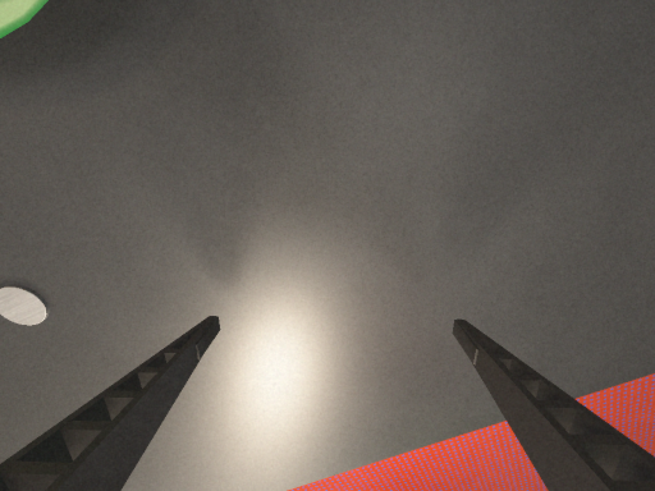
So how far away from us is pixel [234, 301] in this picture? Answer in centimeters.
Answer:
14.0
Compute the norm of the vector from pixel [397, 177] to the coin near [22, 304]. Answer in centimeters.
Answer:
19.3
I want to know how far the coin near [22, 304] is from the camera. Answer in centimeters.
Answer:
13.1
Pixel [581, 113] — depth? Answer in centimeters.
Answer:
11.3
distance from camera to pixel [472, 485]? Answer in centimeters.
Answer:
201.5
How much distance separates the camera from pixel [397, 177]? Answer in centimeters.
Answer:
11.9
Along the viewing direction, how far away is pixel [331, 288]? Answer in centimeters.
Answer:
14.0
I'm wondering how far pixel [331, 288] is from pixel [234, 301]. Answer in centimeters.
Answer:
5.2
